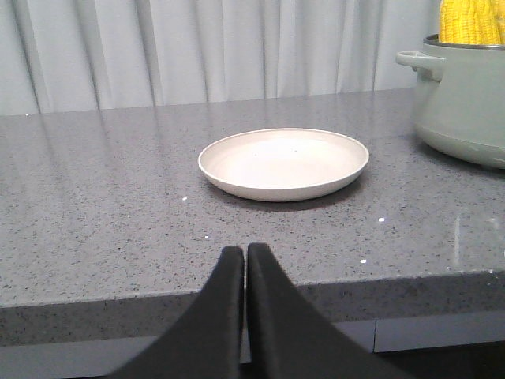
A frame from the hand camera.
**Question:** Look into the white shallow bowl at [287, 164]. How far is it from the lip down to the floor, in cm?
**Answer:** approx. 2.2 centimetres

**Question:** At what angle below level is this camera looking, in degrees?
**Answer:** approx. 26°

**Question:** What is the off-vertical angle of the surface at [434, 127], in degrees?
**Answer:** approx. 1°

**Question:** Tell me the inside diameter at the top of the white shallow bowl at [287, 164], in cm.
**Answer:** approx. 18.9 centimetres

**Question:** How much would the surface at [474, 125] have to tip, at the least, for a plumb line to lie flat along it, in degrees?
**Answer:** approx. 3°

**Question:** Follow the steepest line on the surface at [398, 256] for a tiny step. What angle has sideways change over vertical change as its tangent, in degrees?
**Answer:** approx. 90°

